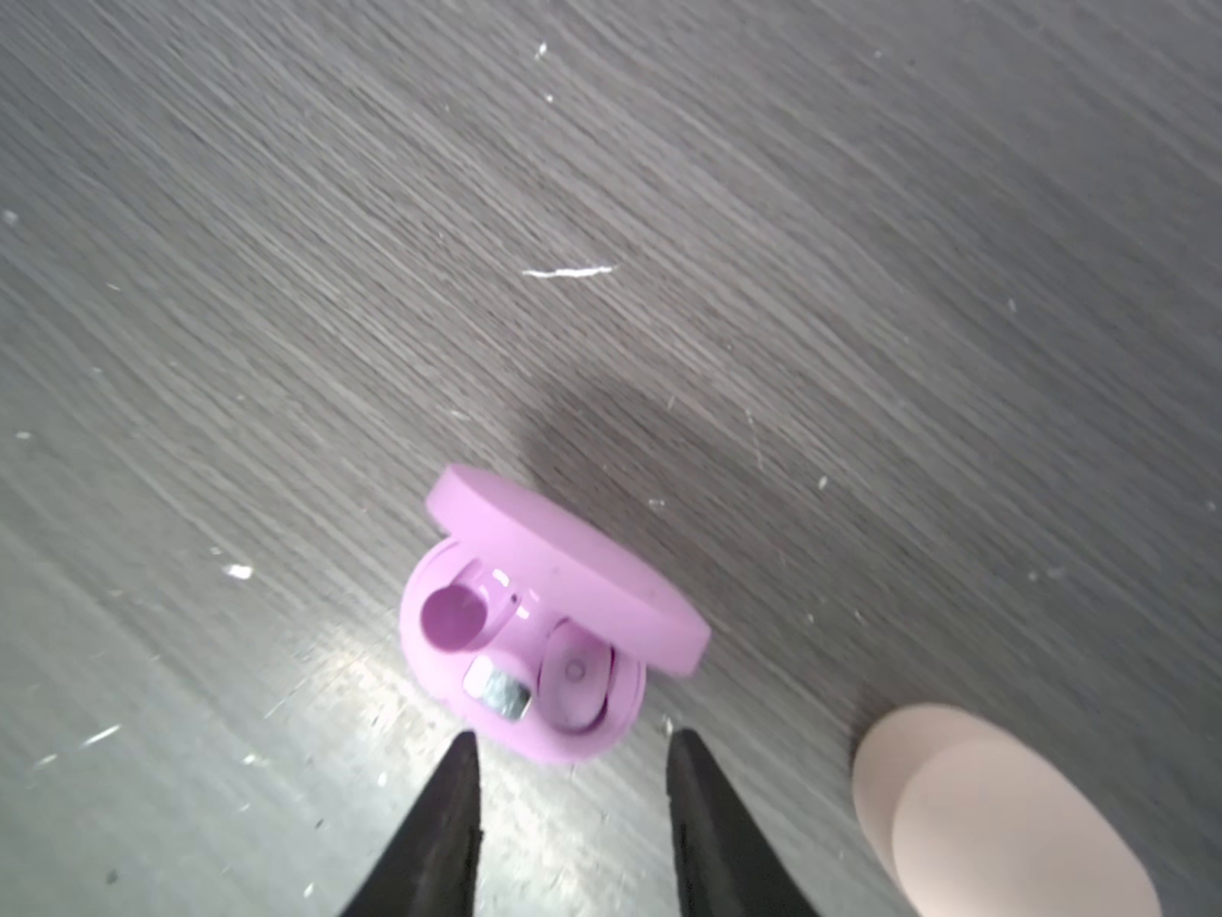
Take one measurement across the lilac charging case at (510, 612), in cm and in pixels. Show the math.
Actual span: about 5.9 cm
Edges: (425, 556), (642, 701)
Span in the image = sqrt((642 - 425)^2 + (701 - 556)^2) = 261 px
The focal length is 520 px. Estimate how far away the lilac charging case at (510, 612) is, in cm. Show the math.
Distance from the camera = focal length * actual span / span in the image = 520 * 5.9 / 261 = 11.8 cm
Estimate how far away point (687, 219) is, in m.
0.136
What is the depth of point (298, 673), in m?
0.138
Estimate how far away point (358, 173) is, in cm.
14.1
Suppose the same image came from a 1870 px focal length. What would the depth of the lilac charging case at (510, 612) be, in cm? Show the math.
Distance from the camera = focal length * actual span / span in the image = 1870 * 5.9 / 261 = 42.3 cm
